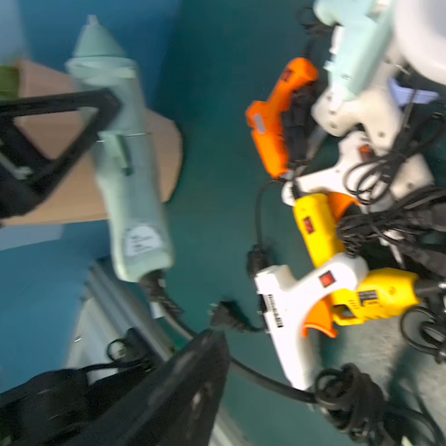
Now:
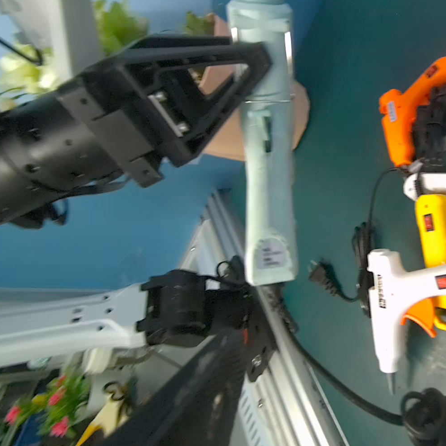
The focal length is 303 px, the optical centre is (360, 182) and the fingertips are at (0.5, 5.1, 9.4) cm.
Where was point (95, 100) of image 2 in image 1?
out of view
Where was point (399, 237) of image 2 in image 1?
[291, 248]
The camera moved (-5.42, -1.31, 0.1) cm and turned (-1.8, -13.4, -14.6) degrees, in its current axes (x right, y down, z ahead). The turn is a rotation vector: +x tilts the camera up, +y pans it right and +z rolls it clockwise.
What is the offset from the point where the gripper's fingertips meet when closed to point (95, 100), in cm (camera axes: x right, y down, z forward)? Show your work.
In image 1: out of view, so can't triangulate
Depth by eye: about 16.6 cm
Right of the camera: about -14.6 cm
Down from the camera: about -4.2 cm
Offset = (right, down, depth) - fingertips = (-14.6, -4.2, 16.6) - (0.5, 5.1, 9.4) = (-15.1, -9.3, 7.2) cm
If I closed now, would that point be between the fingertips? no
